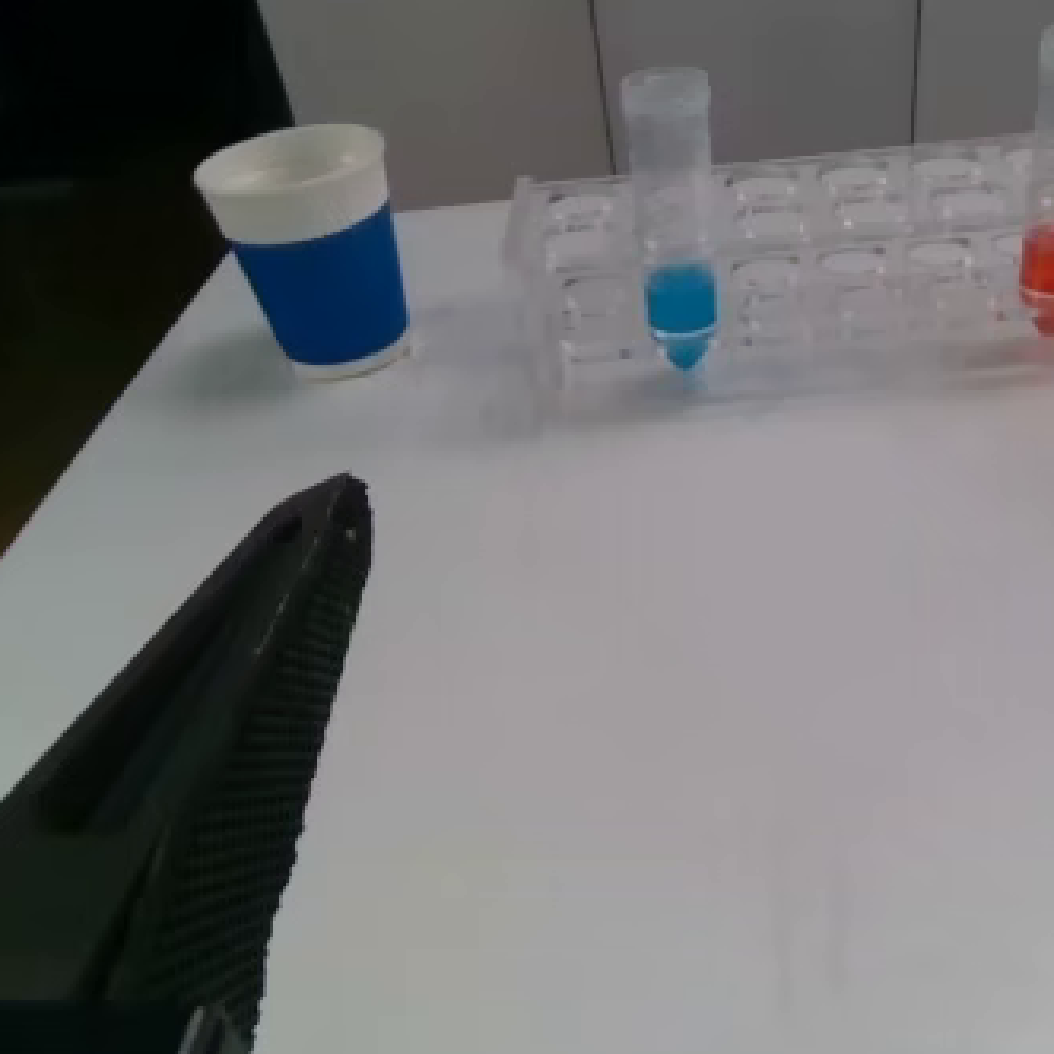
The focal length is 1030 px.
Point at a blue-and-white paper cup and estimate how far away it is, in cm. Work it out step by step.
Pixel: (347, 290)
Edge pixels: (284, 132), (319, 377)
Size in pixels = sqrt((319 - 284)^2 + (377 - 132)^2) = 247 px
Physical size ≈ 10.7 cm
Depth = focal length * physical size / size in pixels = 1030 * 10.7 / 247 = 44.6 cm
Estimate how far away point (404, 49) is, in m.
1.137
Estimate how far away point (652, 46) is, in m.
1.282
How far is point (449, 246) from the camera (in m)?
0.562
